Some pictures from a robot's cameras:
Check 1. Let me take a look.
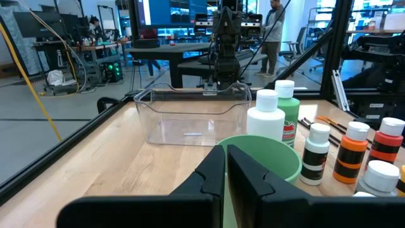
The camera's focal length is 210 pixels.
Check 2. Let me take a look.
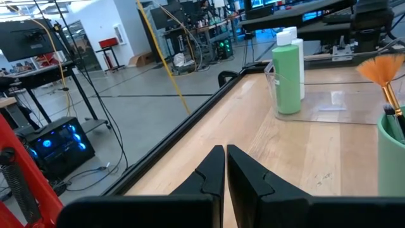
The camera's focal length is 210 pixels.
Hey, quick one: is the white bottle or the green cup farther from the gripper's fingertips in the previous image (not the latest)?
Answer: The white bottle
